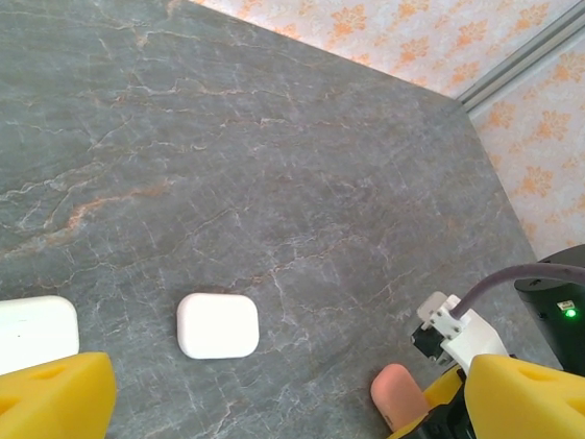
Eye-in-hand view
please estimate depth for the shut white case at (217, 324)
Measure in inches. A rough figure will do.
About 11in.
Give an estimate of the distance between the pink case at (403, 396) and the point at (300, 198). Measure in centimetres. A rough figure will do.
That's roughly 20cm.
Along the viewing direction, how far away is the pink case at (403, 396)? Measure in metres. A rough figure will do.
Roughly 0.34m from the viewpoint.
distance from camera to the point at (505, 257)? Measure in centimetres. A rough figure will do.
It's roughly 59cm from the lens.
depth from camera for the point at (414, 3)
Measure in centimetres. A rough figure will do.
Maybe 57cm.
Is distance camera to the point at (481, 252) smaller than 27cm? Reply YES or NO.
NO
